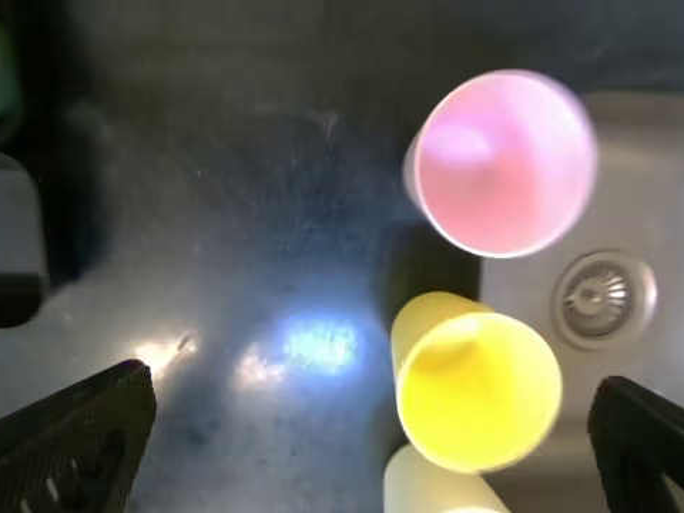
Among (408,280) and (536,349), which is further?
(408,280)

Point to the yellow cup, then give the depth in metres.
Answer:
[476,388], 0.261 metres

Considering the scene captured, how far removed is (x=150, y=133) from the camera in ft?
0.849

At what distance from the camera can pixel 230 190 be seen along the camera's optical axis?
268mm

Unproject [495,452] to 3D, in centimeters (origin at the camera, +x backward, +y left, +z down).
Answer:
(-22.0, -7.4, 9.4)

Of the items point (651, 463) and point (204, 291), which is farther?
point (204, 291)

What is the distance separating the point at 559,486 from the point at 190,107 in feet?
1.142

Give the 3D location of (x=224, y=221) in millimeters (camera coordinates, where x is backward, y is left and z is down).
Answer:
(-270, 68, -20)

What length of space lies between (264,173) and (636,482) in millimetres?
231

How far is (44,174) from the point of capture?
0.834ft

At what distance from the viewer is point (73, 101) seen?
0.824ft

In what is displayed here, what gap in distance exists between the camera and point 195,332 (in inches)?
10.93

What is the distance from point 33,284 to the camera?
0.866ft

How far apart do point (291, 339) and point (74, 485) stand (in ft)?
0.662

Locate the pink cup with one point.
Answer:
(506, 161)

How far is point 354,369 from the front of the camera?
0.958ft

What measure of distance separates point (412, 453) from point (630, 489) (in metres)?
0.226

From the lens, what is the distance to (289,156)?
268mm
